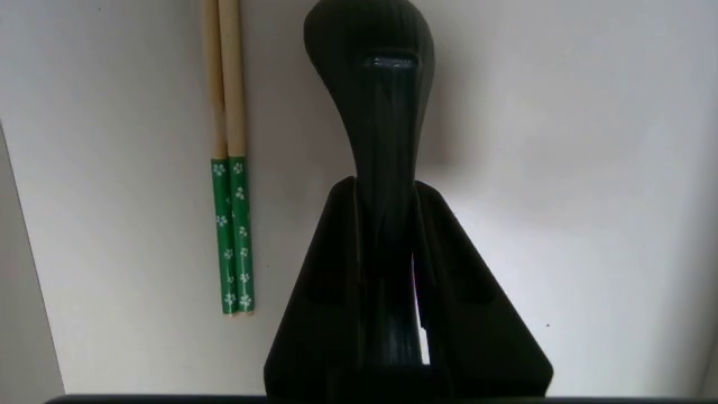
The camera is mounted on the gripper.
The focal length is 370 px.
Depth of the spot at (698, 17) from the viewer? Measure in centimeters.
Depth: 14.6 centimeters.

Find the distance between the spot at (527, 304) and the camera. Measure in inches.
About 7.5 inches from the camera.

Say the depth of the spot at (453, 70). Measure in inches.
Approximately 6.1 inches.

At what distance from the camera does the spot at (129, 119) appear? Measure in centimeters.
I'd say 16.4 centimeters.

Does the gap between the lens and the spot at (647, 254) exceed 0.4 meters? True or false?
False

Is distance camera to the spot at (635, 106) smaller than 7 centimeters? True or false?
False

